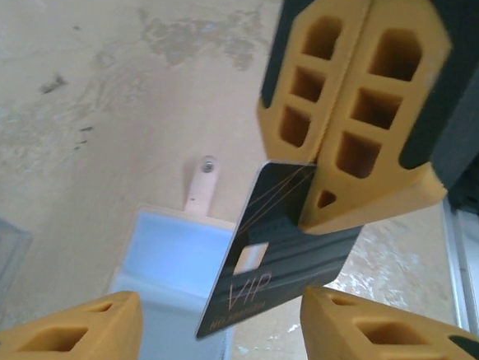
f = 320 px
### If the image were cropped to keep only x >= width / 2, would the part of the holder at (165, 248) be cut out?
Yes

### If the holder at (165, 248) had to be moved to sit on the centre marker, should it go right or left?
Right

